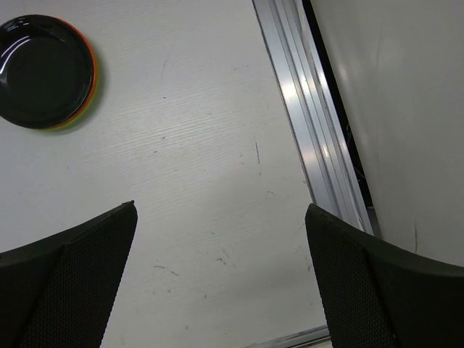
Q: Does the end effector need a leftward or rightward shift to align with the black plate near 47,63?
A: left
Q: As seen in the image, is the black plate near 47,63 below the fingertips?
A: no
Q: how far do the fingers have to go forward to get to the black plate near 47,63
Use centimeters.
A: around 28.0 centimeters
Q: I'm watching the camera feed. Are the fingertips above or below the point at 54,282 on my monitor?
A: above
